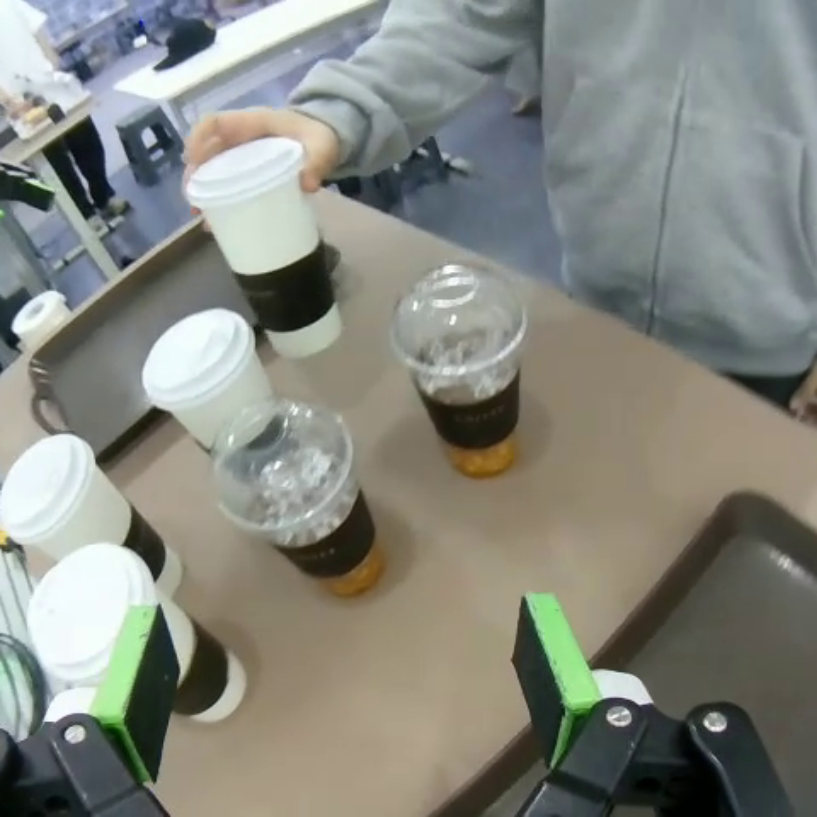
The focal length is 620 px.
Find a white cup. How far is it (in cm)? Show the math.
Pixel: (201, 370)
Edges: (164, 409), (253, 335)
Size in pixels = sqrt((253 - 164)^2 + (409 - 335)^2) = 116 px
Actual size ≈ 8.2 cm
Distance from the camera = focal length * actual size / size in pixels = 620 * 8.2 / 116 = 43.8 cm
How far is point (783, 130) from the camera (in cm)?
39.1
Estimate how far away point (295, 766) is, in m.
0.39
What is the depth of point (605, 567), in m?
0.43
